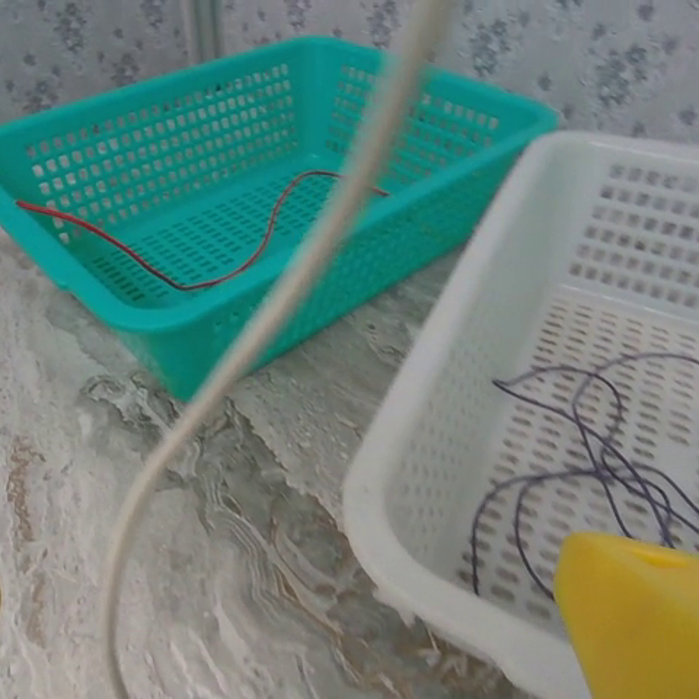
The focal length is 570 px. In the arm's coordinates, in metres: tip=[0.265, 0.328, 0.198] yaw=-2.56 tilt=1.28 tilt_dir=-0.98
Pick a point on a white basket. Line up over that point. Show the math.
White basket: at (599, 255)
Spot straight below the gripper: below the image
Offset right in the image ≈ 0.222 m
Offset up in the image ≈ 0.287 m
Image right, in the arm's axes = (cos(yaw), sin(yaw)) = (cos(-2.56), sin(-2.56)) = (-0.836, -0.549)
Image up, in the arm's axes = (-sin(yaw), cos(yaw)) = (0.549, -0.836)
Move = offset right · image right + offset up · image up = 0.222 · (-0.836, -0.549) + 0.287 · (0.549, -0.836) = (-0.028, -0.362) m
Goal = tip + move = (0.265, 0.328) + (-0.028, -0.362) = (0.237, -0.034) m
Length of the move = √((-0.028)² + (-0.362)²) = 0.363 m
Lined up already (within 0.02 m)? 0.363 ≥ 0.02, so no
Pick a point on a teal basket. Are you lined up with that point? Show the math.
Teal basket: at (178, 160)
Spot straight below the gripper: below the image
Offset right in the image ≈ -0.082 m
Offset up in the image ≈ 0.424 m
Image right, in the arm's axes = (cos(yaw), sin(yaw)) = (cos(-2.56), sin(-2.56)) = (-0.836, -0.549)
Image up, in the arm's axes = (-sin(yaw), cos(yaw)) = (0.549, -0.836)
Move = offset right · image right + offset up · image up = -0.082 · (-0.836, -0.549) + 0.424 · (0.549, -0.836) = (0.301, -0.309) m
Goal = tip + move = (0.265, 0.328) + (0.301, -0.309) = (0.566, 0.019) m
Length of the move = √(0.301² + (-0.309)²) = 0.431 m
Lined up (within 0.02 m)? 0.431 ≥ 0.02, so no
